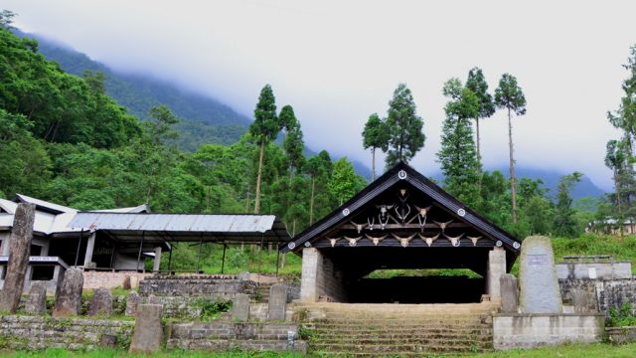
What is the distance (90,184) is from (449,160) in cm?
2655

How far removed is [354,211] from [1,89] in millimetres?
40957

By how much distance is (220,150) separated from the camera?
7500 cm

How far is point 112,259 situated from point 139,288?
9830 millimetres

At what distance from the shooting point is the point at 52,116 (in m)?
54.0

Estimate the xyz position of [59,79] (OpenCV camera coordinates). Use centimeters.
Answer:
(-2712, -1046, 5772)

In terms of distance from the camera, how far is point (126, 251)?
33500 millimetres

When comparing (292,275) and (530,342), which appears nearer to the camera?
(530,342)

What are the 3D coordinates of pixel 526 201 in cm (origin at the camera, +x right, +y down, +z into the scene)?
(2032, 218, 5378)

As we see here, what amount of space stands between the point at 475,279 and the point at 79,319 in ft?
52.7

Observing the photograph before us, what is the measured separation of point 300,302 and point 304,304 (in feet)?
1.17

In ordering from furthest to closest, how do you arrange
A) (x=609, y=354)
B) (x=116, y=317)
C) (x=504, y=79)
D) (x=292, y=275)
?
(x=504, y=79), (x=292, y=275), (x=116, y=317), (x=609, y=354)

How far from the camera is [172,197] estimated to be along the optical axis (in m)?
47.6

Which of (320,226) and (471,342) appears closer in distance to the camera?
(471,342)

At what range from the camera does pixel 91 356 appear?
1373cm

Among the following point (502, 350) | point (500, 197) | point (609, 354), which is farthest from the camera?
point (500, 197)

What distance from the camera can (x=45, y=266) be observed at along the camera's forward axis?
29.9m

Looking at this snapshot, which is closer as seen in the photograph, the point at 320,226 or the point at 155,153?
the point at 320,226

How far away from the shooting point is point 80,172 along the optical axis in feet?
145

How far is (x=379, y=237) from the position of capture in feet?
64.2

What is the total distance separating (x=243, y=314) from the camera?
16.6 m

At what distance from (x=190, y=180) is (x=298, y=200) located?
17744 mm

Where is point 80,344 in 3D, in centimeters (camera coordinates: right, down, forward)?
(-675, 471, 1569)
